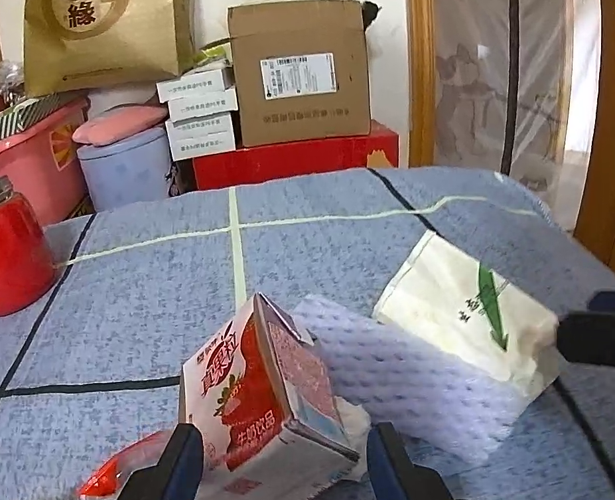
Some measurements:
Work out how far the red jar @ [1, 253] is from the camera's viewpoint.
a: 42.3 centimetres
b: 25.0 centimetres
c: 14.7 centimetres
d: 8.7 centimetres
b

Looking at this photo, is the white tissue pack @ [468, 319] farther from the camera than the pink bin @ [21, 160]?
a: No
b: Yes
a

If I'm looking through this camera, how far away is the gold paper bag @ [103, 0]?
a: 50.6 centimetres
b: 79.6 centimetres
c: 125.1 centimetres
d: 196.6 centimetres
a

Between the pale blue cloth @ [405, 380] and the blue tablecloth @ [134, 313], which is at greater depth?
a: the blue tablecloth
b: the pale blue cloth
a

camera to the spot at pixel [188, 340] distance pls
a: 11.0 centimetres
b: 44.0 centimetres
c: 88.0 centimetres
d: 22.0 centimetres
d

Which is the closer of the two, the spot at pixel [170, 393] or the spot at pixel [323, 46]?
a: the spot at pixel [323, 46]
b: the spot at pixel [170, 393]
b

